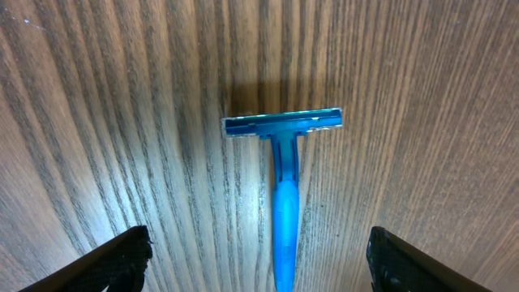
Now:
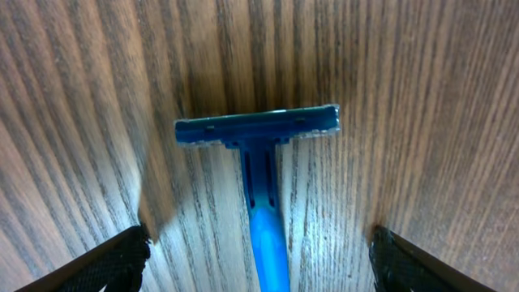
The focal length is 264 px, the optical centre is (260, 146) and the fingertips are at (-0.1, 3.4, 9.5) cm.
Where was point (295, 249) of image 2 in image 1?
[299, 216]
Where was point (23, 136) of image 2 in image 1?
[88, 130]
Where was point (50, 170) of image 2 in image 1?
[107, 158]
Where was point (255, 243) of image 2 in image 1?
[278, 207]
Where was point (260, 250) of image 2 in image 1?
[281, 212]
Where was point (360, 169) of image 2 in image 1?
[351, 153]
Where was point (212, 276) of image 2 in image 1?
[230, 241]
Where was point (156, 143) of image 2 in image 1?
[200, 137]
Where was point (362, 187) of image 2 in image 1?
[351, 166]
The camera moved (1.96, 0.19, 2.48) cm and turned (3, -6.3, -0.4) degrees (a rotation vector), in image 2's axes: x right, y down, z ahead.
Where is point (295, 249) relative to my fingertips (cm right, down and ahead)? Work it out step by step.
In image 1: (299, 216)
Lens distortion: small
Corrected for the turn = (299, 216) rotated by (-3, 6.3, 0.4) degrees = (330, 233)
Disparity in x = 330 - 295 = 35 px
Pixels from centre = 330 - 260 = 70 px
Depth = (focal length × move right - pixels from centre × move ahead) / disparity = (264 × 1.96 - 70 × 2.48) / 35 = (517.44 - 173.6) / 35 = 343.84 / 35 = 9.8 cm
Right of the camera = (x - centre x) × depth / focal length = (295 - 260) × 9.8 / 264 = 1.3 cm
Down from the camera = (y - centre y) × depth / focal length = (249 - 146) × 9.8 / 264 = 3.8 cm
Offset = (right, down, depth) - fingertips = (1.3, 3.8, 9.8) - (-0.1, 3.4, 9.5) = (1.4, 0.4, 0.3) cm
Is that point where the fingertips would close? yes
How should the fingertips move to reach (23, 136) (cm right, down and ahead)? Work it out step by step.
In image 1: (88, 130)
Lens distortion: small
Corrected for the turn = (88, 130) rotated by (-3, 6.3, 0.4) degrees = (127, 143)
Disparity in x = 127 - 23 = 104 px
Pixels from centre = 127 - 260 = -133 px
Depth = (focal length × move right - pixels from centre × move ahead) / disparity = (264 × 1.96 - (-133) × 2.48) / 104 = (517.44 - (-329.84)) / 104 = 847.28 / 104 = 8.1 cm
Right of the camera = (x - centre x) × depth / focal length = (23 - 260) × 8.1 / 264 = -7.3 cm
Down from the camera = (y - centre y) × depth / focal length = (136 - 146) × 8.1 / 264 = -0.3 cm
Offset = (right, down, depth) - fingertips = (-7.3, -0.3, 8.1) - (-0.1, 3.4, 9.5) = (-7.2, -3.7, -1.4) cm
Is that point where the fingertips would close? no
